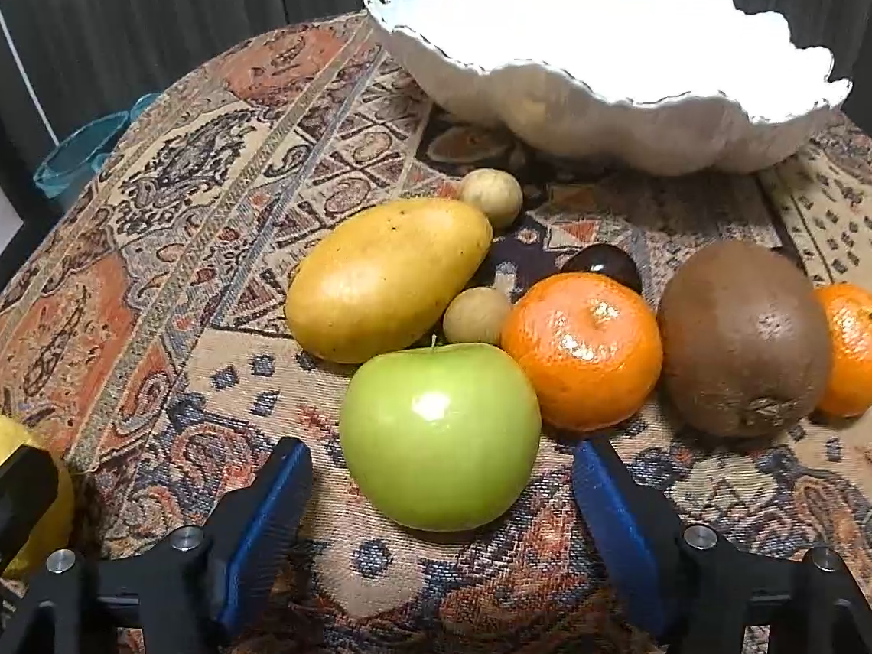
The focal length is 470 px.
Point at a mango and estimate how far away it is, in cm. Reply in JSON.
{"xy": [385, 279], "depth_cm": 13.6}
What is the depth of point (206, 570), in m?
0.068
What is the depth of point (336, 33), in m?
0.353
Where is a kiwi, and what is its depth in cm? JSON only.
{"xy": [745, 339], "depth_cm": 10.2}
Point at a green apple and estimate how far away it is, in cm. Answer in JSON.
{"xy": [440, 436], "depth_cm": 9.8}
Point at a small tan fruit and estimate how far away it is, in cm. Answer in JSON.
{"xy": [477, 316], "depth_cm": 14.2}
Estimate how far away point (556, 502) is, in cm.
12.3
